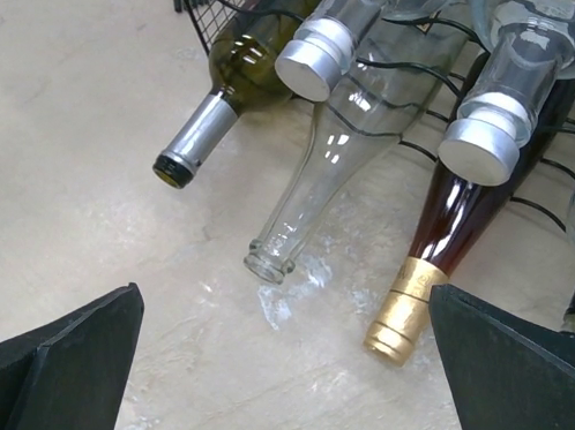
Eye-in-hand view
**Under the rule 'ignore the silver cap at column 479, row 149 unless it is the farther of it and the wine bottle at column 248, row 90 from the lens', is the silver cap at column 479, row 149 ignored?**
yes

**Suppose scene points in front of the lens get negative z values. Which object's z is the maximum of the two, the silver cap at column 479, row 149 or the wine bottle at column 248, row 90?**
the silver cap

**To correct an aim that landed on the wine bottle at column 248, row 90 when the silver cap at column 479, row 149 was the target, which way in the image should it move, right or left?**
right

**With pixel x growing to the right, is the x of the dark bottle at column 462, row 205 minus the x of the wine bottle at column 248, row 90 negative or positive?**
positive

